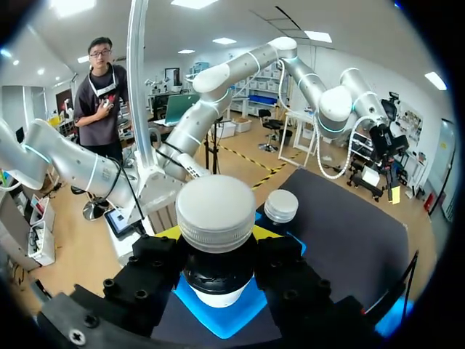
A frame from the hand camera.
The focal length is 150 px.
(1) Is the cap at <215, 203> over 6 cm wide?
Solution: Nope
(2) To end up at the bottle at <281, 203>, does the cap at <215, 203> have to move farther from the camera or closer to it?
Solution: Farther
